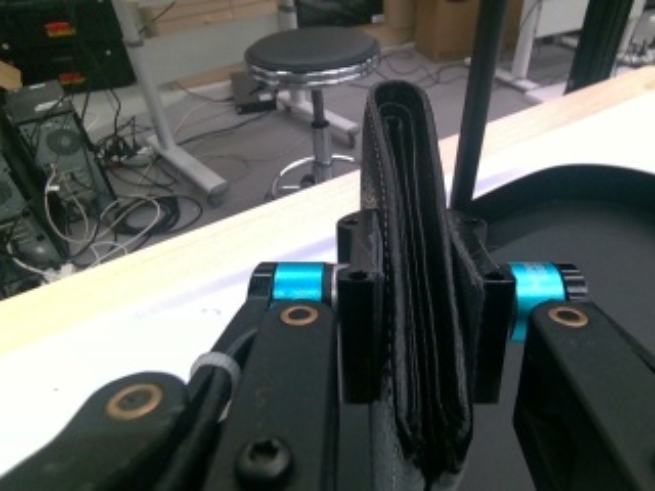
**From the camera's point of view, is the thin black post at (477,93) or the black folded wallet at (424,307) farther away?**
Probably the thin black post.

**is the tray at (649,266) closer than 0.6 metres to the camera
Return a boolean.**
True

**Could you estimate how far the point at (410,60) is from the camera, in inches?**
Looks like 95.8 inches.

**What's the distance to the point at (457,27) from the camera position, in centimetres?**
Its depth is about 226.6 centimetres.

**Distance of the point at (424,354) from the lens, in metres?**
0.081 metres.

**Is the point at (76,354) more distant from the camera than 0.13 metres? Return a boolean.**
True

